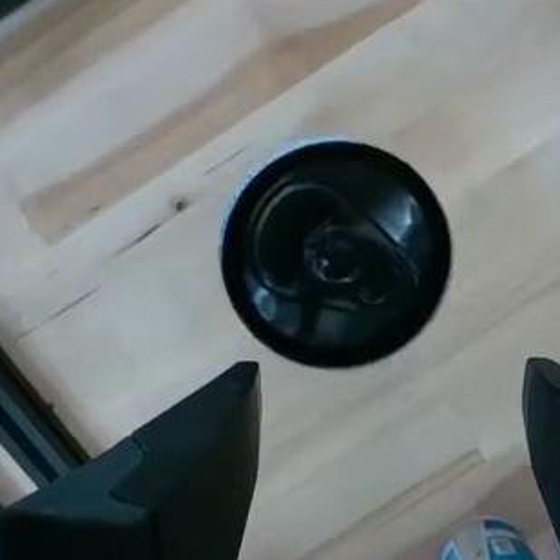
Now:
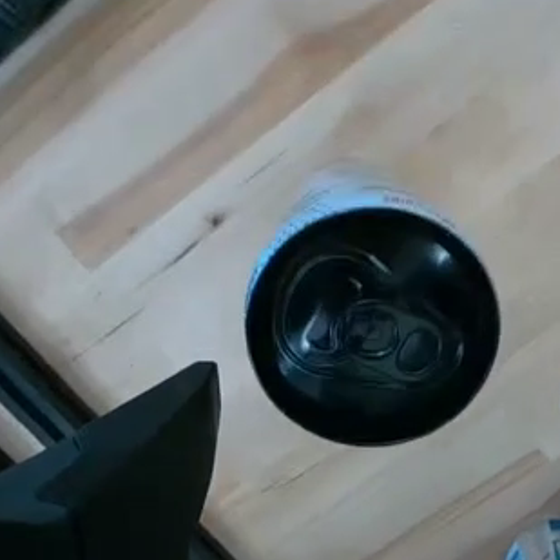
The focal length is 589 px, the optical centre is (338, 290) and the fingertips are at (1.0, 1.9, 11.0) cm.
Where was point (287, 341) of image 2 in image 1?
[258, 265]
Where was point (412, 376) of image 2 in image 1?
[371, 302]
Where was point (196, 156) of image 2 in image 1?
[166, 141]
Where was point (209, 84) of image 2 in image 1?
[184, 73]
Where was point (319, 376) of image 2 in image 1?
[290, 301]
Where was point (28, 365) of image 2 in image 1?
out of view
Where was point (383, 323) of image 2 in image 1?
[348, 250]
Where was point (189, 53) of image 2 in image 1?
[168, 42]
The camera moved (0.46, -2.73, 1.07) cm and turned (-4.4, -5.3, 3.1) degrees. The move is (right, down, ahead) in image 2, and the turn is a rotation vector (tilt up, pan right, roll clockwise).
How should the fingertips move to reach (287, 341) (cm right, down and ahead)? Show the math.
Match in image 1: (258, 265)
Lens distortion: small
Without the rotation = (258, 265) rotated by (4.4, 5.3, -3.1) degrees = (310, 223)
Shift in y = 223 − 341 = -118 px
Pixels from centre = 223 − 290 = -67 px
Depth = (focal length × move down − pixels from centre × move ahead) ÷ shift = (589 × (-2.73) − (-67) × 1.07) ÷ (-118) = (-1607.97 − (-71.69)) ÷ (-118) = -1536.28 ÷ (-118) = 13.0 cm
Right of the camera = (x − centre x) × depth ÷ focal length = (287 − 338) × 13.0 ÷ 589 = -1.1 cm
Down from the camera = (y − centre y) × depth ÷ focal length = (341 − 290) × 13.0 ÷ 589 = 1.1 cm
Offset = (right, down, depth) − fingertips = (-1.1, 1.1, 13.0) − (1.0, 1.9, 11.0) = (-2.1, -0.8, 2.0) cm
If I closed now, would that point be between the fingertips? no
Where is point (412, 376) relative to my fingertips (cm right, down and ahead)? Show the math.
Match in image 1: (371, 302)
Lens distortion: small
Without the rotation = (371, 302) rotated by (4.4, 5.3, -3.1) degrees = (426, 253)
Shift in y = 253 − 376 = -123 px
Pixels from centre = 253 − 290 = -37 px
Depth = (focal length × move down − pixels from centre × move ahead) ÷ shift = (589 × (-2.73) − (-37) × 1.07) ÷ (-123) = (-1607.97 − (-39.59)) ÷ (-123) = -1568.38 ÷ (-123) = 12.8 cm
Right of the camera = (x − centre x) × depth ÷ focal length = (412 − 338) × 12.8 ÷ 589 = 1.6 cm
Down from the camera = (y − centre y) × depth ÷ focal length = (376 − 290) × 12.8 ÷ 589 = 1.9 cm
Offset = (right, down, depth) − fingertips = (1.6, 1.9, 12.8) − (1.0, 1.9, 11.0) = (0.6, 0.0, 1.8) cm
If I closed now, would that point be between the fingertips? no
